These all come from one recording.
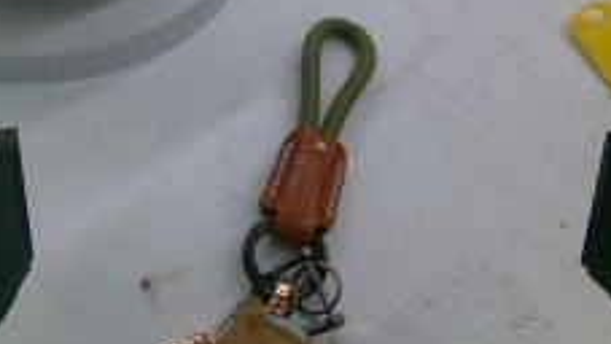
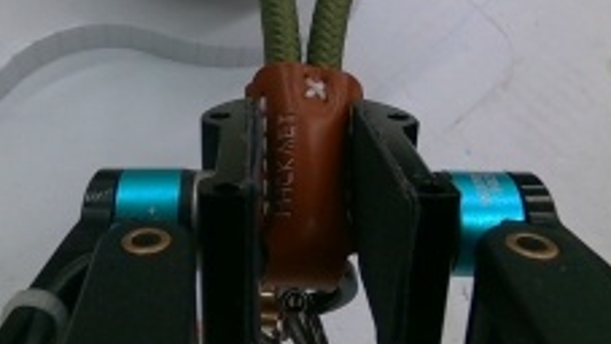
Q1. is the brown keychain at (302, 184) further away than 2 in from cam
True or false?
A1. true

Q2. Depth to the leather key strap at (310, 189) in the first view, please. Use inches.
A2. 7.5 in

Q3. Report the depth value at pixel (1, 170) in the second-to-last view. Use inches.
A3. 3.1 in

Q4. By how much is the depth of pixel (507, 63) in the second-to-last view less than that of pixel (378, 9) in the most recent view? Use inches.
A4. 2.4 in

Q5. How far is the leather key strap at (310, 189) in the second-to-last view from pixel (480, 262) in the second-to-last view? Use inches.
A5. 2.4 in

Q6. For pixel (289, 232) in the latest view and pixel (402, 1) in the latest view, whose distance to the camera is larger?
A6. pixel (402, 1) in the latest view

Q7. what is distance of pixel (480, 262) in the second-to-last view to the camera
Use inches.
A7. 7.8 in

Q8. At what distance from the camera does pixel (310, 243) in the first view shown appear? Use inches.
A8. 7.3 in

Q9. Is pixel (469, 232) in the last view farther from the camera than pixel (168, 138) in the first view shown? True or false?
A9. false

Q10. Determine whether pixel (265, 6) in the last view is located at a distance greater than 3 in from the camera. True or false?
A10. true

